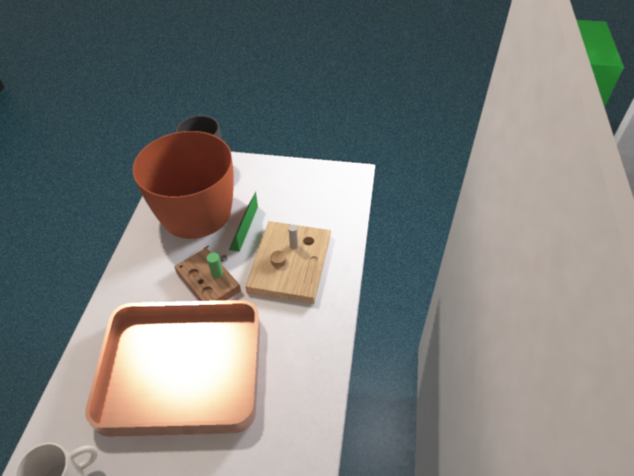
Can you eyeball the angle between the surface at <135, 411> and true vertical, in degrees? 90 degrees
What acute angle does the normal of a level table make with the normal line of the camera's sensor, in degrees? 40 degrees
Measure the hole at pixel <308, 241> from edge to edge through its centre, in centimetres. 2.3 centimetres
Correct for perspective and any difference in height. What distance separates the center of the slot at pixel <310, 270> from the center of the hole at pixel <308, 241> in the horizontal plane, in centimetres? 7.6 centimetres
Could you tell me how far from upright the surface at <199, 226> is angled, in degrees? 11 degrees
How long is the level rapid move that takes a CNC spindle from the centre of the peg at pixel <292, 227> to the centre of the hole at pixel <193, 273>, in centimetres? 20.5 centimetres
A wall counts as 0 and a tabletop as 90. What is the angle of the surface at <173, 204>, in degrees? 3 degrees
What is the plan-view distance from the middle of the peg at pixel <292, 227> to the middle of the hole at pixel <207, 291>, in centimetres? 19.5 centimetres
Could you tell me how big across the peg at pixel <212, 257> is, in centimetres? 2.3 centimetres
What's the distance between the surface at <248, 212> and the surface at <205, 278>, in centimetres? 17.2 centimetres
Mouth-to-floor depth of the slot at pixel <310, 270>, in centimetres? 0.3 centimetres
